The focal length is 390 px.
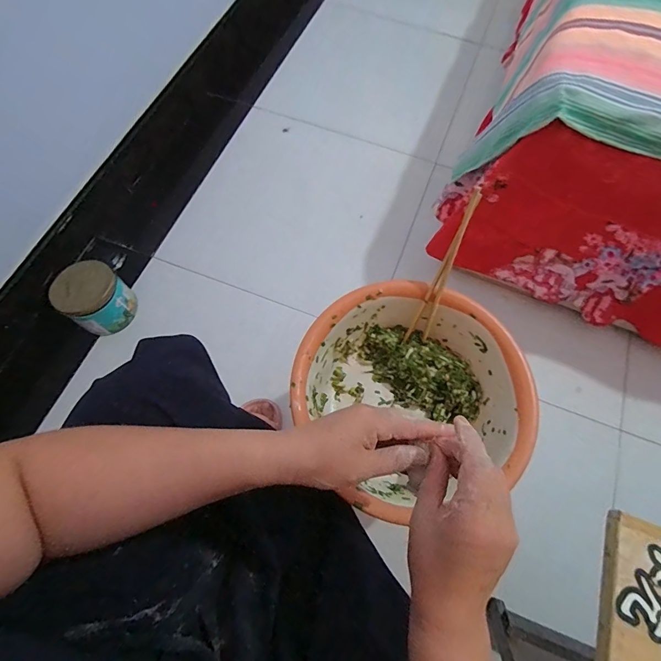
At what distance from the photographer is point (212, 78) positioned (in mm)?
1201

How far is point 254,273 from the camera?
1.003m

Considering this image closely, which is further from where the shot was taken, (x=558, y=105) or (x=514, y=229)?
(x=514, y=229)

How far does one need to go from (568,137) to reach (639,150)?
0.331 ft

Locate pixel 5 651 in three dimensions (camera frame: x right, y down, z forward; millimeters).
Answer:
(-238, 235, 283)

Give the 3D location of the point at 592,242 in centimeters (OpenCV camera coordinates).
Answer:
(50.2, -16.8, 73.9)

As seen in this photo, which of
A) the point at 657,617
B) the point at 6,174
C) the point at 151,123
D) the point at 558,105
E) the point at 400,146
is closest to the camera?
the point at 657,617

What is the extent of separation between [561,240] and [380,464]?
685 mm

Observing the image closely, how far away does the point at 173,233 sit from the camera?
3.307 feet

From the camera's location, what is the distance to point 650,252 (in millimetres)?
708

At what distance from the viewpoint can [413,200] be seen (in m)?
1.078

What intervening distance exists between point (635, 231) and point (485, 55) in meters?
0.975

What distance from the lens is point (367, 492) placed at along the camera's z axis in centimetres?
43.1

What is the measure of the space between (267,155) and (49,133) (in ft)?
1.702

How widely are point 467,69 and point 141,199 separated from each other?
1134 millimetres

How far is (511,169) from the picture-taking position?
667 mm

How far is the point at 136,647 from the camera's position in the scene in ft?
1.112

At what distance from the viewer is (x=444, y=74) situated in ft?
4.256

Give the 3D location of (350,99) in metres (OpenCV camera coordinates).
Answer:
(0.062, -0.736, 1.231)

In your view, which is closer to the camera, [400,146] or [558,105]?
[558,105]

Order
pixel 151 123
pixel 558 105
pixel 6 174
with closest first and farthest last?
1. pixel 558 105
2. pixel 6 174
3. pixel 151 123

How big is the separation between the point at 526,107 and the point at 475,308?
36.4 centimetres
